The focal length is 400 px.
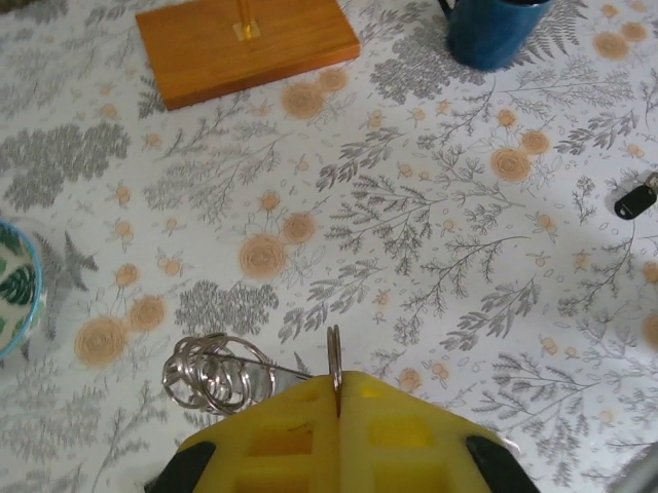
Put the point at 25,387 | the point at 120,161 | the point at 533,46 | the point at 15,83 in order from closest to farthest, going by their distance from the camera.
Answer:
the point at 25,387, the point at 120,161, the point at 15,83, the point at 533,46

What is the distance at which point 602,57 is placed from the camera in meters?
0.454

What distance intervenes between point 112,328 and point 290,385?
0.154m

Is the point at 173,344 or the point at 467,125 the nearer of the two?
the point at 173,344

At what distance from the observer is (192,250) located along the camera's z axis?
353 millimetres

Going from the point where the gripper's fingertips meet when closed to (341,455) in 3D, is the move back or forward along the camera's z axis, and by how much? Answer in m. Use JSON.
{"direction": "back", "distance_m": 0.034}

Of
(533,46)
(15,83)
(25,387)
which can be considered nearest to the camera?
(25,387)

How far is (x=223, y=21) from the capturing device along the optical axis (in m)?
0.421

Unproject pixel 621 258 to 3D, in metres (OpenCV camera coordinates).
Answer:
(0.270, 0.010, 0.371)

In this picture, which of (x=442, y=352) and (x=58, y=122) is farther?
(x=58, y=122)

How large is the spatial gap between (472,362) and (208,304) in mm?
227

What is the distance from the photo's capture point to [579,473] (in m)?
0.307

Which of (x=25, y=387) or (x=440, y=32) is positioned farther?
(x=440, y=32)

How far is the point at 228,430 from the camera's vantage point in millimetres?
67

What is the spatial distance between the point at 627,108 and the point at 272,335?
444 mm

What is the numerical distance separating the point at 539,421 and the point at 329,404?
12.42 inches

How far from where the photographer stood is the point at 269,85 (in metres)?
0.418

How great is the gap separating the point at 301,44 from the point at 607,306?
388mm

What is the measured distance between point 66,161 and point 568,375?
1.607 ft

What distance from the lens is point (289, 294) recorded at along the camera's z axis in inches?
13.55

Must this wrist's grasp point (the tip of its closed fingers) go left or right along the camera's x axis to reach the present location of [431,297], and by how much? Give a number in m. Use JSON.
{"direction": "right", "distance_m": 0.084}

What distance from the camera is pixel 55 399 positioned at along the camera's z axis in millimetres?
307

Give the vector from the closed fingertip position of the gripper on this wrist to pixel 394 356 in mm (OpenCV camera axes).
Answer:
(49, 56, 237)

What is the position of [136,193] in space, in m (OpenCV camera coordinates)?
(-0.182, -0.050, 0.369)

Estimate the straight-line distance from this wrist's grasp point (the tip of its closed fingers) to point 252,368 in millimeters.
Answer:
245

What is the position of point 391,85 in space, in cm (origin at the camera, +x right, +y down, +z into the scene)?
(6.3, -17.2, 42.5)

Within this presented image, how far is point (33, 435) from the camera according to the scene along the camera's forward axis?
29.8 centimetres
